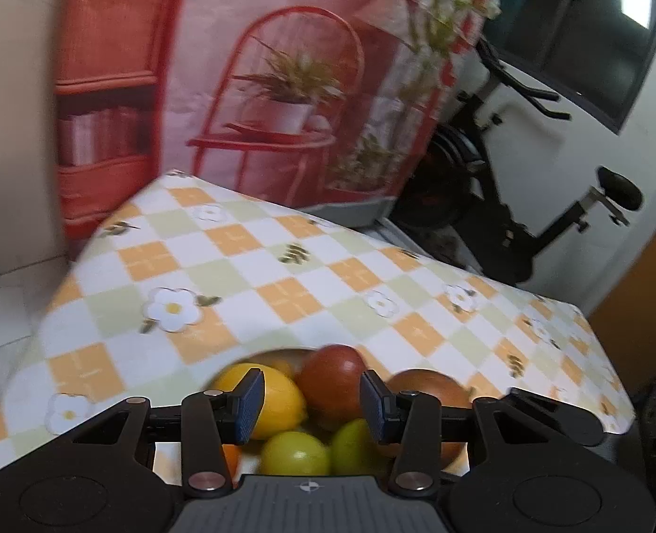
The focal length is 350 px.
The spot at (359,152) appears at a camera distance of 110 cm.
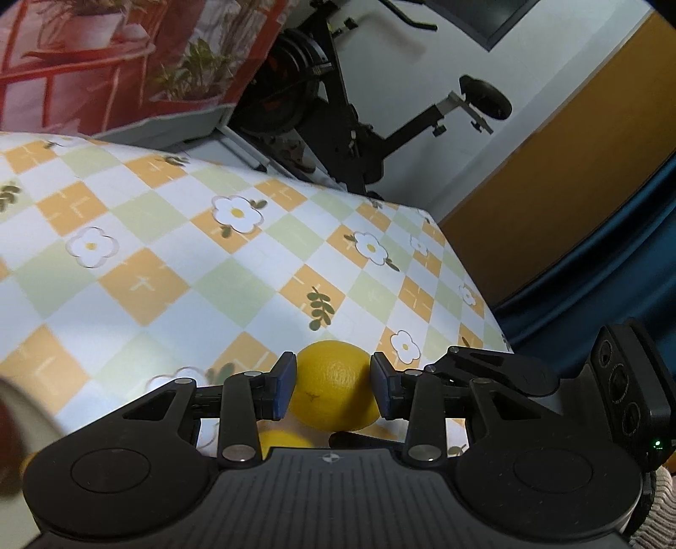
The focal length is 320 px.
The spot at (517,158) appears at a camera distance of 68 cm.
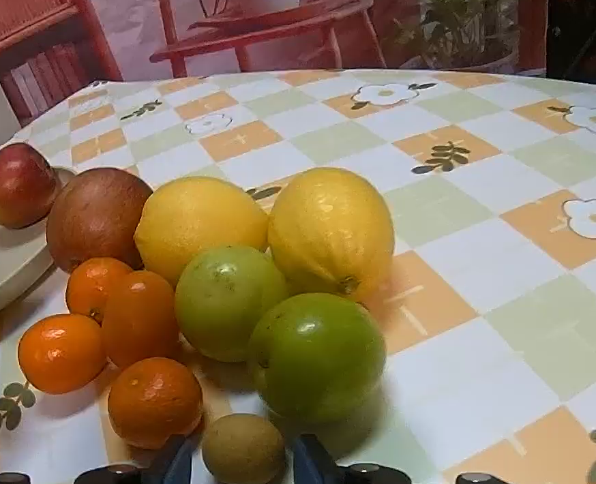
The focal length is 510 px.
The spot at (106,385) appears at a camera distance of 21 cm.
